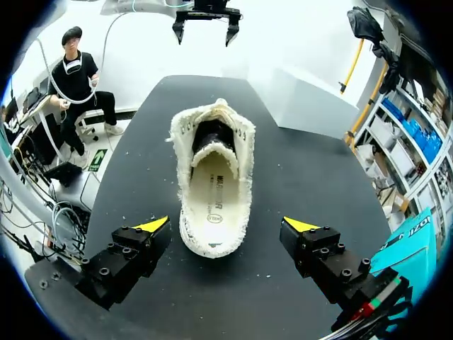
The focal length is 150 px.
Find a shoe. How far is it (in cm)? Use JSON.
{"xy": [213, 138], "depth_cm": 17.8}
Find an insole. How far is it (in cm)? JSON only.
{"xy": [214, 190], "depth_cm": 18.8}
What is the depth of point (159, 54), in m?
1.048
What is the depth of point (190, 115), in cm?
16.8
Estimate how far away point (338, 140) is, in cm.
41.2
